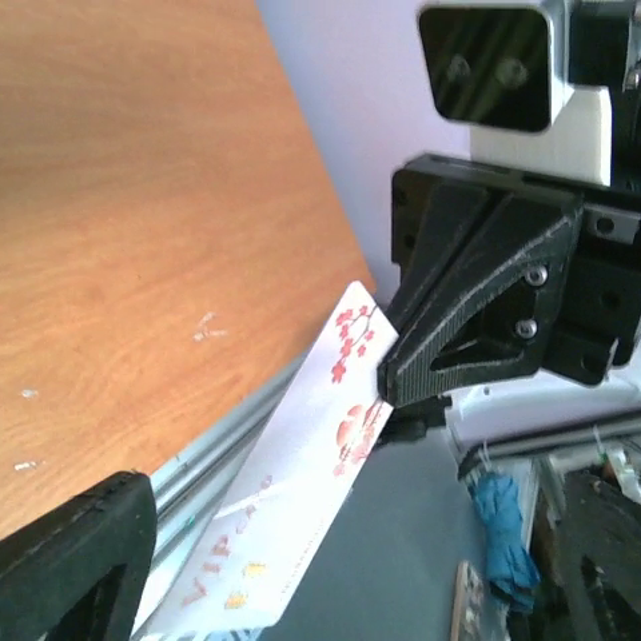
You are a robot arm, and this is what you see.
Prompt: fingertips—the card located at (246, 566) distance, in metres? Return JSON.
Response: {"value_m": 0.049}

